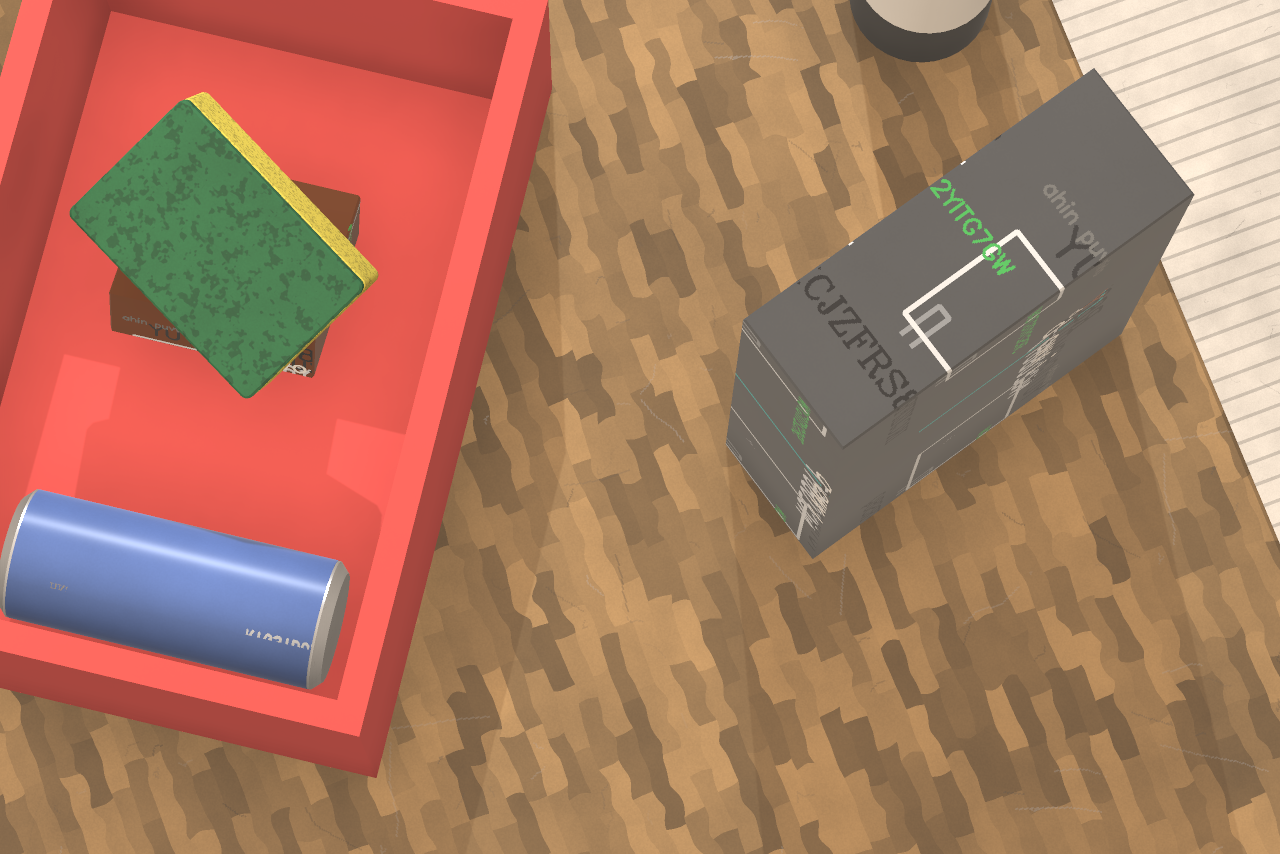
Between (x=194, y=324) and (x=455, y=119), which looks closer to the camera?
(x=194, y=324)

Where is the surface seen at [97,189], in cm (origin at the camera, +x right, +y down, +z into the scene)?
(-21.2, -9.3, 159.5)

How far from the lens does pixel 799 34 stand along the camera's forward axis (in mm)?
1720

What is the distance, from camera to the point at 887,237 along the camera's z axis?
4.849ft

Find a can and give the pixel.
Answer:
(173,588)

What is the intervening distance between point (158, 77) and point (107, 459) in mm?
165

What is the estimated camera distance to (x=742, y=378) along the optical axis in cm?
154.9

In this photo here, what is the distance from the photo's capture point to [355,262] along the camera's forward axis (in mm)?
1608

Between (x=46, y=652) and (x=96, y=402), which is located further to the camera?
(x=96, y=402)

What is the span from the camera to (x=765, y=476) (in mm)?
1644

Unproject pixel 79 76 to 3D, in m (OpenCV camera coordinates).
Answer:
(-0.232, -0.145, 1.683)

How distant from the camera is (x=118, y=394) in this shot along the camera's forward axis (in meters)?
1.68

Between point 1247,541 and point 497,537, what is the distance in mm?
308

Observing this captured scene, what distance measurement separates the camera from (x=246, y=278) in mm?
1594

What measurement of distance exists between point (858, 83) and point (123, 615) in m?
0.38

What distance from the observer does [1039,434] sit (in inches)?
66.29

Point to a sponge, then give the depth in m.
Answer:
[223,243], 1.593 m

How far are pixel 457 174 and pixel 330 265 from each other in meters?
0.13
